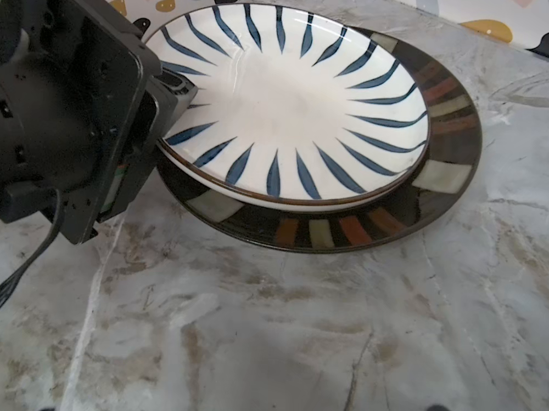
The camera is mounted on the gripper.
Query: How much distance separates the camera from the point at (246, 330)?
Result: About 19.7 cm.
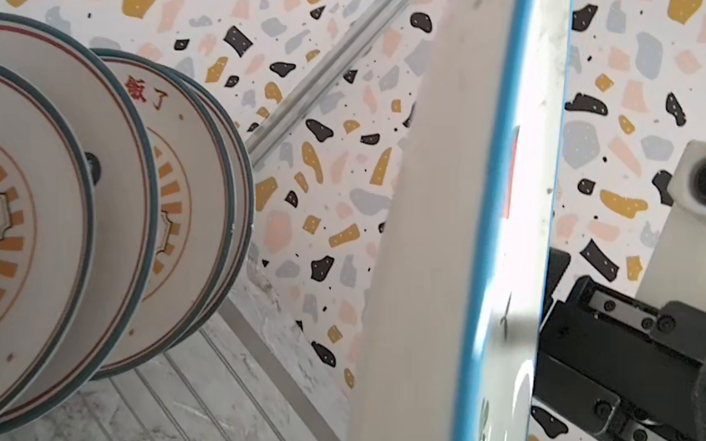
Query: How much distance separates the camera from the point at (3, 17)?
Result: About 28.9 cm.
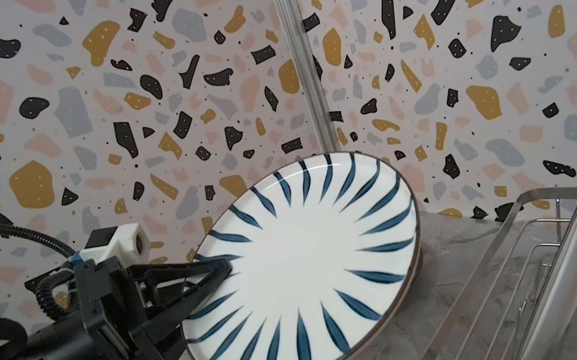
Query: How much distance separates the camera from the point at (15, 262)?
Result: About 56.1 cm.
